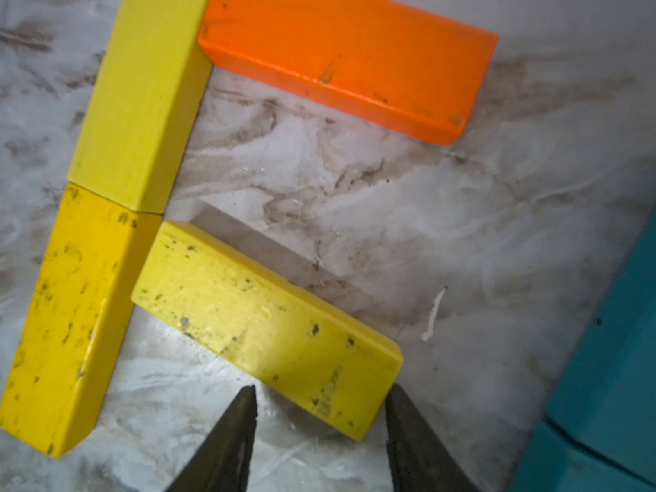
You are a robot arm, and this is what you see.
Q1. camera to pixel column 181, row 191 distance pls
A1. That's 0.105 meters.

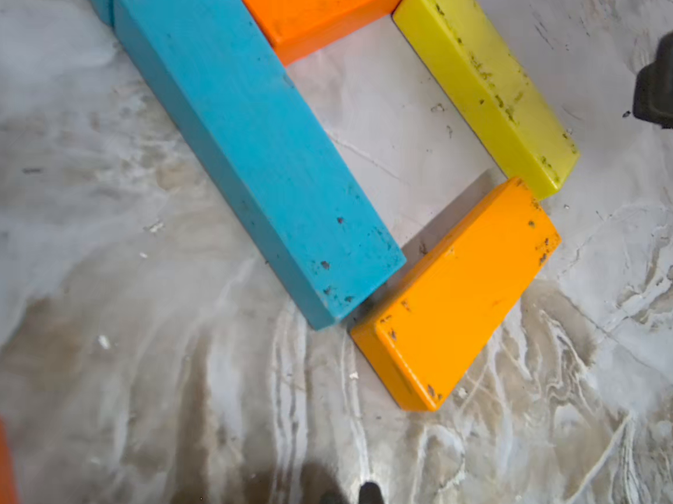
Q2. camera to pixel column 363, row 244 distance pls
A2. That's 0.104 meters.

